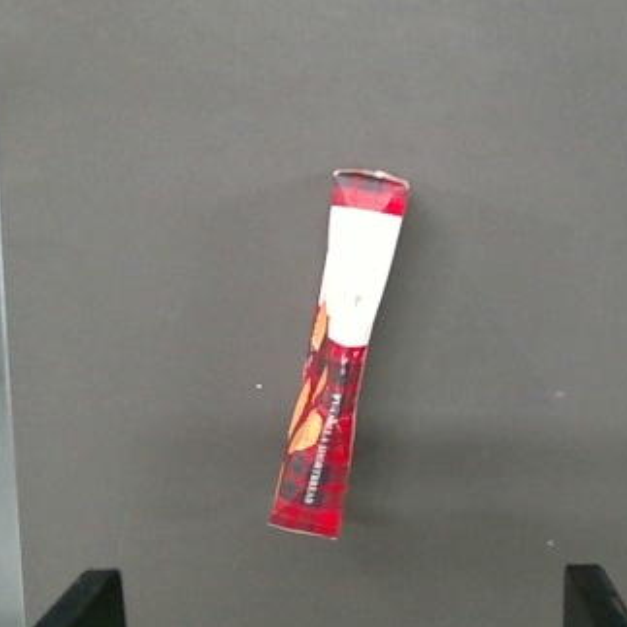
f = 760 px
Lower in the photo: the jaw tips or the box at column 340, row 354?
the jaw tips
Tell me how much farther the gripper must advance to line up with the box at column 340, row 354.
approx. 254 millimeters
